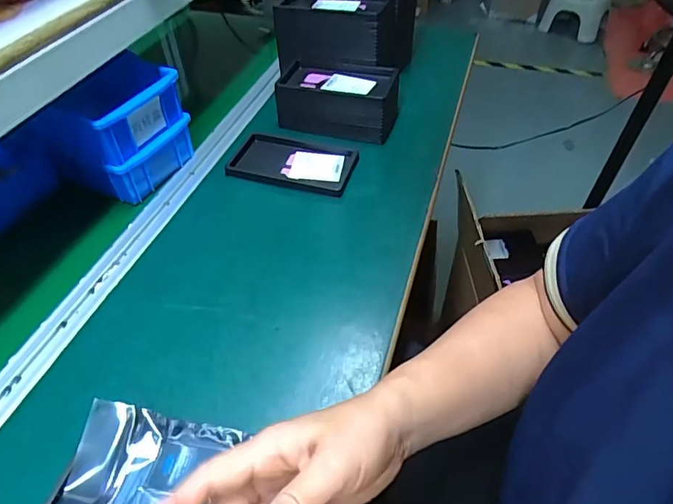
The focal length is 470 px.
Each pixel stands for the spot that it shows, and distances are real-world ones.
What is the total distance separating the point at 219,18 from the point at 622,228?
986 mm

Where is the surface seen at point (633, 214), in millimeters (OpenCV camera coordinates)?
(163, -21, 258)

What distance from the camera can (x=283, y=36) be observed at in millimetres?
738

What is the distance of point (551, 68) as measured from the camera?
7.512ft

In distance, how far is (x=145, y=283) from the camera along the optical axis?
0.506 meters

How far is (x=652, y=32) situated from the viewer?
2.194 metres

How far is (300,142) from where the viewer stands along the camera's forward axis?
666 millimetres

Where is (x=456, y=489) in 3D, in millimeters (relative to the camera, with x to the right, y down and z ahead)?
(125, 248, 490)

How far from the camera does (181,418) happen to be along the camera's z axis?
1.280 feet

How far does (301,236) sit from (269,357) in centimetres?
16.7

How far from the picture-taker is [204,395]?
412 millimetres

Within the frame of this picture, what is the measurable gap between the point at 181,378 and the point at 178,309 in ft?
0.263

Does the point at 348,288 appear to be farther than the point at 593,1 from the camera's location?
No

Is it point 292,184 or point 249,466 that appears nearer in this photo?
point 249,466

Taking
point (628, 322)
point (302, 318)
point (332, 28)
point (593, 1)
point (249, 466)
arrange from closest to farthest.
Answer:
point (628, 322) → point (249, 466) → point (302, 318) → point (332, 28) → point (593, 1)

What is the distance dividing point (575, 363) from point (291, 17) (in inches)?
24.16

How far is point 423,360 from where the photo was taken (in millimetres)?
340

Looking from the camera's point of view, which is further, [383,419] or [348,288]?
[348,288]

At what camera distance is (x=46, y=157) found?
1.915 feet

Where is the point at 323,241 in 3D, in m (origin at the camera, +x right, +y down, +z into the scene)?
(-0.016, -0.013, 0.552)

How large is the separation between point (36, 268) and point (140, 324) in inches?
9.20

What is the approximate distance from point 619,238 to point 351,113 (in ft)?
1.460

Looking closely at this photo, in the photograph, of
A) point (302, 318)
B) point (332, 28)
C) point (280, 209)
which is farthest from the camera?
point (332, 28)
